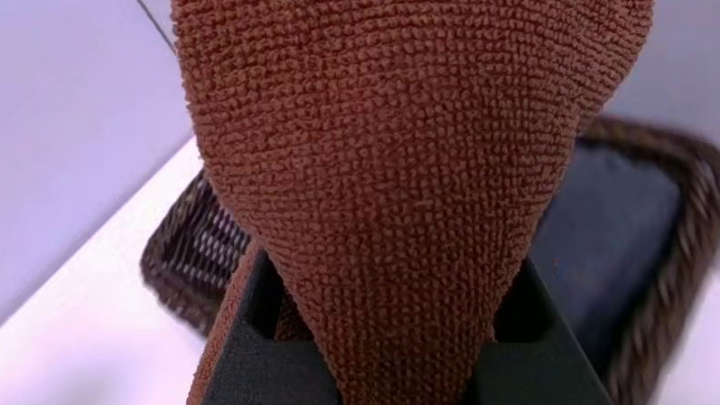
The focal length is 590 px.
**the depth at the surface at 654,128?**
280mm.

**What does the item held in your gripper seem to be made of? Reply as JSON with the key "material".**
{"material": "terry cloth"}

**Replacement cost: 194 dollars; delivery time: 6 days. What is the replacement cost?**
The replacement cost is 194 dollars.

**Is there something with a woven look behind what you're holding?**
Yes, there is.

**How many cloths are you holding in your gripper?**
You are holding one cloth.

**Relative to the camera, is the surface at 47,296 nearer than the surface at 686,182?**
No.

